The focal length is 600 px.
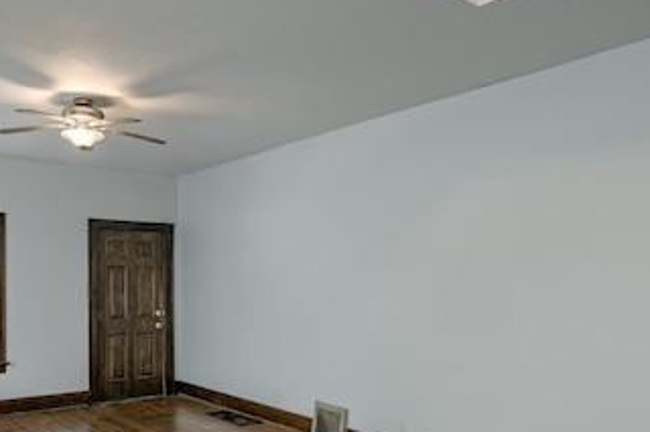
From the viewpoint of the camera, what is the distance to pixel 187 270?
7.63 metres

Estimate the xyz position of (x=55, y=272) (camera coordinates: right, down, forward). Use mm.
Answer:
(-3133, 668, 6775)

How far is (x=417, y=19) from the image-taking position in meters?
3.30

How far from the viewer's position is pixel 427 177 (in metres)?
4.80

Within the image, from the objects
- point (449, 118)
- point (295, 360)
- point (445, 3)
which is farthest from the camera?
point (295, 360)

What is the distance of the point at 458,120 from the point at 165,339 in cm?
480

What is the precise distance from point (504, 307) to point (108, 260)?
4918mm

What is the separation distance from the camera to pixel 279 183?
6.33 m

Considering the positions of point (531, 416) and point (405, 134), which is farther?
point (405, 134)

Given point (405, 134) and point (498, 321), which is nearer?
point (498, 321)

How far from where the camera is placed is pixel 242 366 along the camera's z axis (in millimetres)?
6599

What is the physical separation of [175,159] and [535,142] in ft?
13.4

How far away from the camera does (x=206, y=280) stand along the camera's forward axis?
732 centimetres

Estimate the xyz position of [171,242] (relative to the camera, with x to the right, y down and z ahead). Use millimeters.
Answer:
(-2031, 363, 7812)

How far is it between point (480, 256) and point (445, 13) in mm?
1808

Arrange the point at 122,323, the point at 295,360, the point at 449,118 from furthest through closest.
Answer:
the point at 122,323 → the point at 295,360 → the point at 449,118

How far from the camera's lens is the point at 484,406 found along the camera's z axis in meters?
4.21

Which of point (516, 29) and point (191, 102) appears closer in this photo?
point (516, 29)

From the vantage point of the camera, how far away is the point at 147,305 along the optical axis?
24.6 feet

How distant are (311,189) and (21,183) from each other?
3348 mm

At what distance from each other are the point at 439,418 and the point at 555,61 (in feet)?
8.51

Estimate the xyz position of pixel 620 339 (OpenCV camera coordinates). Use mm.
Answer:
(1726, 741, 3610)

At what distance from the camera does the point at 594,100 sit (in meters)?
3.88
